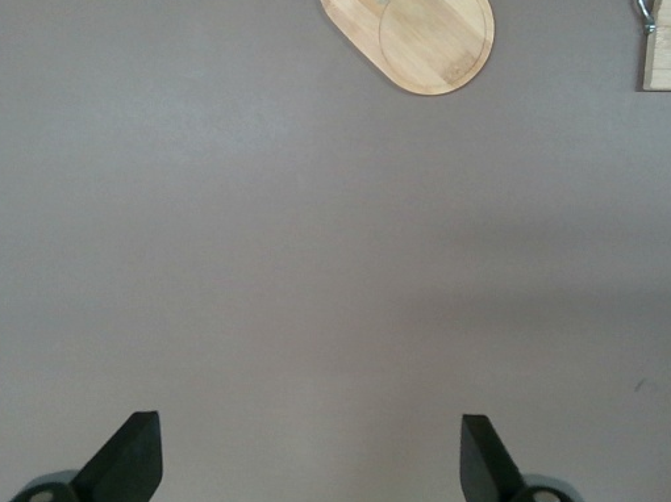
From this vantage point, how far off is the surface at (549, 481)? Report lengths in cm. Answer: 65.8 centimeters
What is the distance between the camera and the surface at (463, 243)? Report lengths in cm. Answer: 61.5 centimeters
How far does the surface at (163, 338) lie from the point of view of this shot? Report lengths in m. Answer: 0.656 meters
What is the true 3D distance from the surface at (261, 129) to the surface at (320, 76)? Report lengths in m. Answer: 0.093 meters
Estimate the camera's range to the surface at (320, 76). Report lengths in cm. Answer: 59.4 centimeters
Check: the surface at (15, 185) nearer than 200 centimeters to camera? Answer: Yes
